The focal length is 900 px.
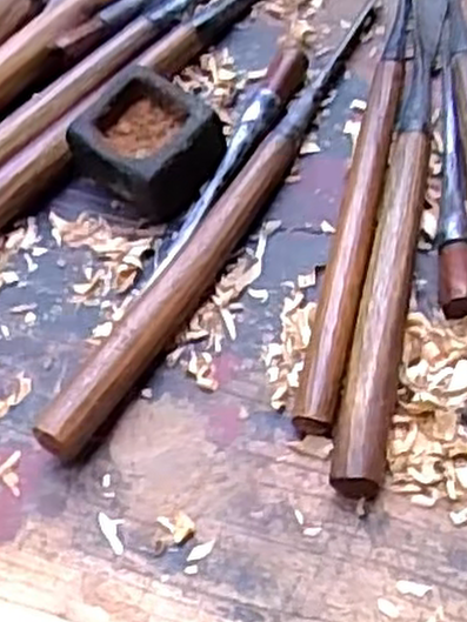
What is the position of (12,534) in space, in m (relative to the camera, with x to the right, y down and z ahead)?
(-0.077, 0.078, 0.318)

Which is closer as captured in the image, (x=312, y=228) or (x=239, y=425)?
(x=239, y=425)

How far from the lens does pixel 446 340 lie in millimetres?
331

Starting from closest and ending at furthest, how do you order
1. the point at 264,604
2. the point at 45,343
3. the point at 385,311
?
the point at 264,604
the point at 385,311
the point at 45,343

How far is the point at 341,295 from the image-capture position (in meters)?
0.336

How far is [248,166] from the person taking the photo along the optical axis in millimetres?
375

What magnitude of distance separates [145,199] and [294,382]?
0.334 ft

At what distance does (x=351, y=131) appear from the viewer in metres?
0.391

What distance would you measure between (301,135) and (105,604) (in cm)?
20.6

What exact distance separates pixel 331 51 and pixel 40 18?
0.130 m

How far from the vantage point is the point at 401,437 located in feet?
1.028

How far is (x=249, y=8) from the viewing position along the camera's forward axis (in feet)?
1.421

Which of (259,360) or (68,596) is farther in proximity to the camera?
(259,360)

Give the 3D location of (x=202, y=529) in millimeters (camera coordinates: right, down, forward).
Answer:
(-11, 75, 307)

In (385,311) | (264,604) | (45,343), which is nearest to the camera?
(264,604)

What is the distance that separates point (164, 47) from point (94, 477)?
20.0 centimetres

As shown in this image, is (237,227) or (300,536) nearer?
(300,536)

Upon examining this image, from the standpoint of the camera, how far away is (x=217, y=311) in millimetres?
355

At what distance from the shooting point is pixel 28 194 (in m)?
0.391

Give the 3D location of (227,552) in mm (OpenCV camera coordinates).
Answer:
(-2, 82, 303)

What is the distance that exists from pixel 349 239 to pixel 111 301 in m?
0.097

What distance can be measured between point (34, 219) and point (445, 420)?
190 millimetres

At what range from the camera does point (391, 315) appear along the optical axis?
32.6cm
